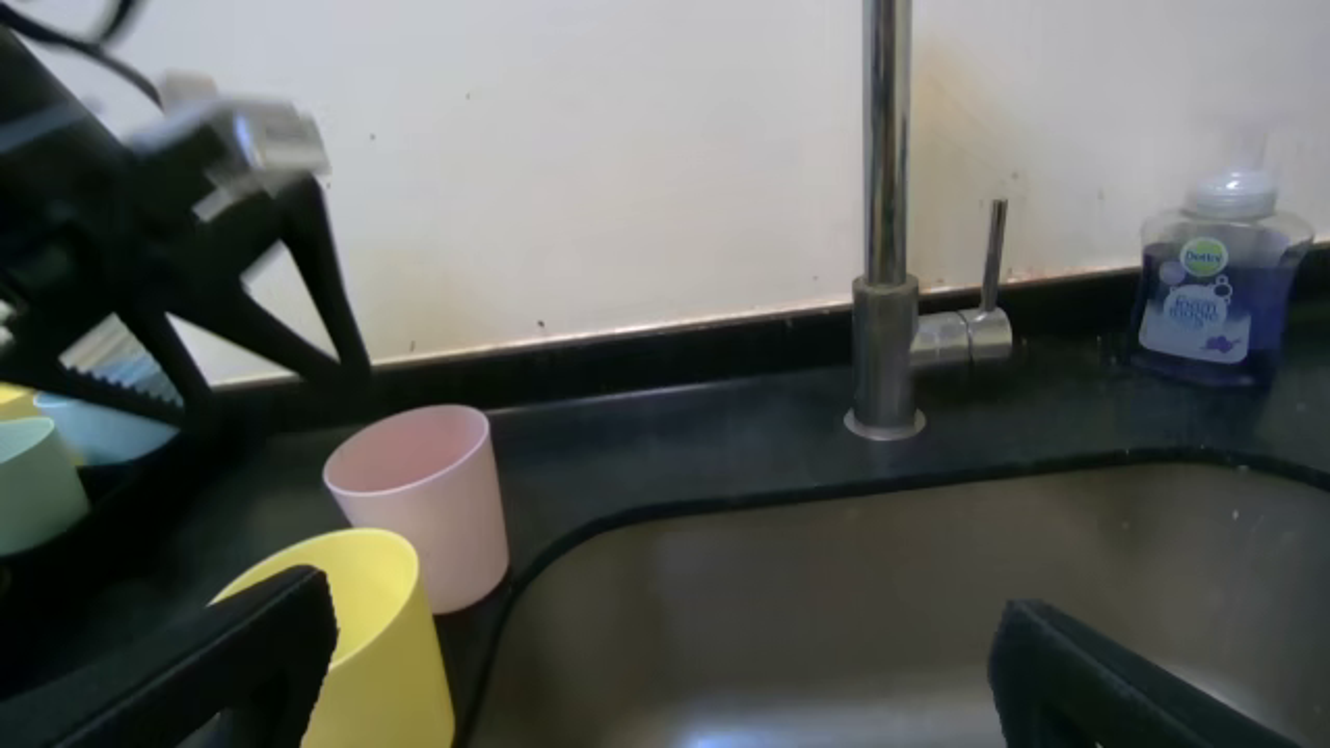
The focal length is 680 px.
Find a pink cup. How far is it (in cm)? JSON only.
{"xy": [427, 487], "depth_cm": 29.9}
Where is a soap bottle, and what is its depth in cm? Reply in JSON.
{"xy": [1227, 248], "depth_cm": 39.7}
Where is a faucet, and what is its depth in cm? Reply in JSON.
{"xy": [907, 341], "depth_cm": 39.4}
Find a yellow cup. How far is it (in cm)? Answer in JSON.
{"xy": [385, 707], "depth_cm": 22.4}
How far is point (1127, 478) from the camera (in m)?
0.385
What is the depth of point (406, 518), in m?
0.302
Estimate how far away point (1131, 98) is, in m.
0.447
